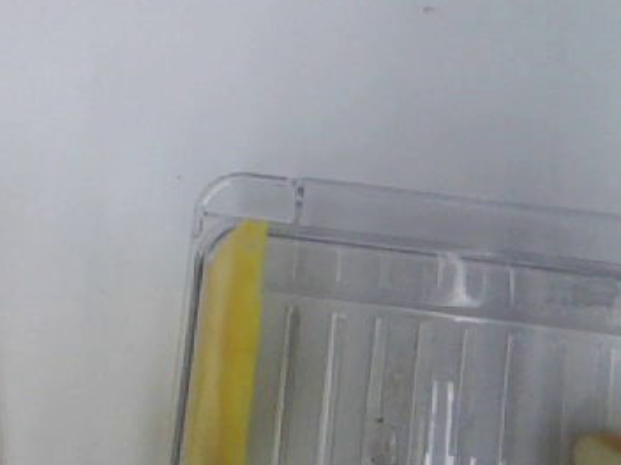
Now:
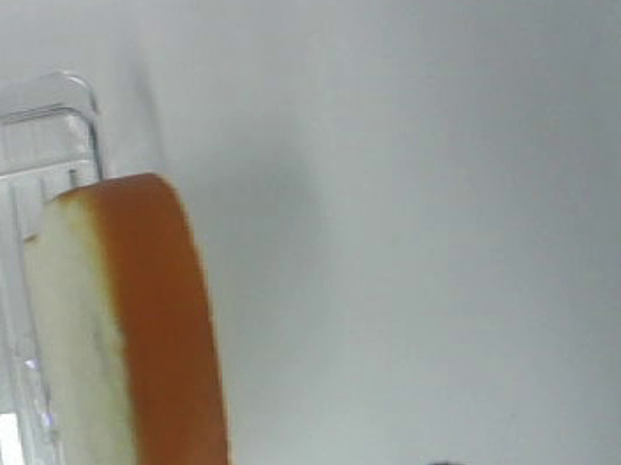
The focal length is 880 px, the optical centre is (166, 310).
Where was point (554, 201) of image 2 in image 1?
out of view
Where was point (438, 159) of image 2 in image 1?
out of view
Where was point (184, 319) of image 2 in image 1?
out of view
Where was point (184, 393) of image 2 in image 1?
out of view
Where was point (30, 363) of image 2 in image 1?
out of view
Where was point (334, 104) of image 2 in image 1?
out of view
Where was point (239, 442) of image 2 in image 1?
out of view
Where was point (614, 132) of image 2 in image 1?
out of view
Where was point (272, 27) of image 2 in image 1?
out of view
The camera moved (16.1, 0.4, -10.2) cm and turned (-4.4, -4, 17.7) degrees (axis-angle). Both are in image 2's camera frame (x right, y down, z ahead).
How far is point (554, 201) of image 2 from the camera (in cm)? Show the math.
Match in image 1: out of view, so can't triangulate
Depth ≈ 29.4 cm
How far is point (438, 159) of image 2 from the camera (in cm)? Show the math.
Match in image 1: out of view, so can't triangulate
Depth ≈ 29.8 cm
